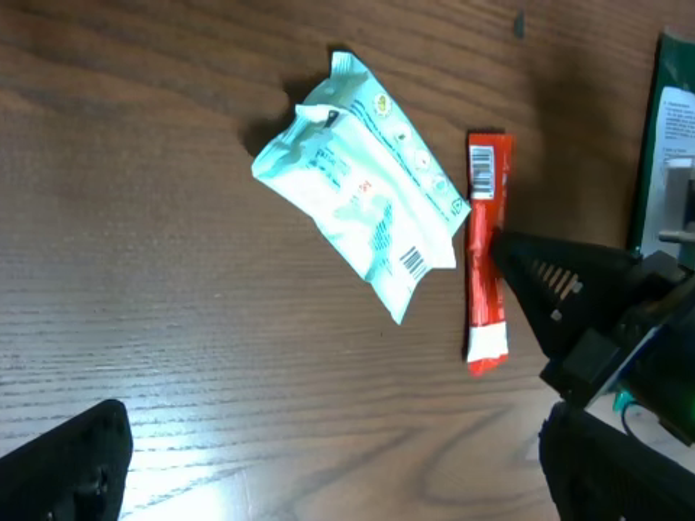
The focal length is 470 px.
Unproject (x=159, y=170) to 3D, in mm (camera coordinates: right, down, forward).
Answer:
(-87, -42, 216)

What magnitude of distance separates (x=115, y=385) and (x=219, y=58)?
0.537 feet

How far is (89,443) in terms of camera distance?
8.2cm

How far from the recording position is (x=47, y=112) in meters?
0.19

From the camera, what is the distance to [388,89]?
10.43 inches

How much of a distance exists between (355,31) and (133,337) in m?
0.19

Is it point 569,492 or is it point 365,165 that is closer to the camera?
point 569,492

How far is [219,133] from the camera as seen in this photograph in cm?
22.6

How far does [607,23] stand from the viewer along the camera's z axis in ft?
1.11

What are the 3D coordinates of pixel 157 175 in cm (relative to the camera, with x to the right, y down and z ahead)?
(-8.9, -3.9, 21.5)

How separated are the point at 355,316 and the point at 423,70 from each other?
148 millimetres

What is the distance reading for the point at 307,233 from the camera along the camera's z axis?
0.26 m

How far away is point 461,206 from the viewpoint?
0.910 feet

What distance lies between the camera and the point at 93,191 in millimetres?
204

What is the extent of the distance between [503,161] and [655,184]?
156mm

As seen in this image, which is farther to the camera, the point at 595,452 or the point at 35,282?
the point at 35,282

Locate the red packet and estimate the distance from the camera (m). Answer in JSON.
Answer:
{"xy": [485, 172], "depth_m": 0.303}

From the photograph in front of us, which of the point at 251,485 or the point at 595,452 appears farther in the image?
the point at 251,485
